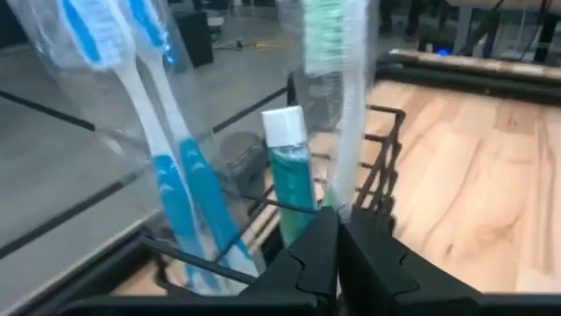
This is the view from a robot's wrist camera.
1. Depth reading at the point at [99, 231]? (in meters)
1.62
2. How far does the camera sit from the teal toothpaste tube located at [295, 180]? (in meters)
0.19
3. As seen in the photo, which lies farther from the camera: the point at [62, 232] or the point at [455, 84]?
point at [62, 232]
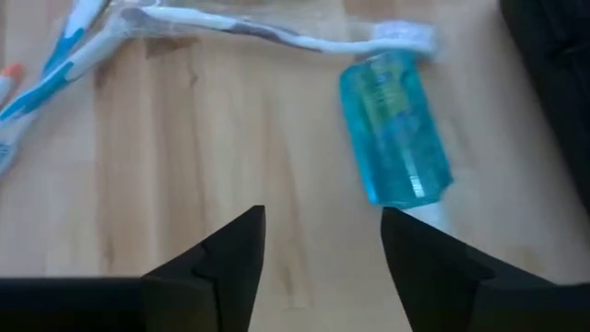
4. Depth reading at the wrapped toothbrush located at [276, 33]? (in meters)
0.17
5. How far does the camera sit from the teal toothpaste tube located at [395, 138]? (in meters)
0.13
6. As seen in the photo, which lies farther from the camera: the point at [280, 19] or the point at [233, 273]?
point at [280, 19]
